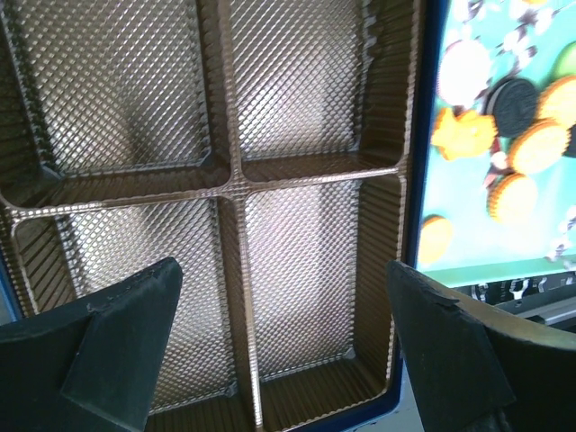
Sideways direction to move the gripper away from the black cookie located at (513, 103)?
left
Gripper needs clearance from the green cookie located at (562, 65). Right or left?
left
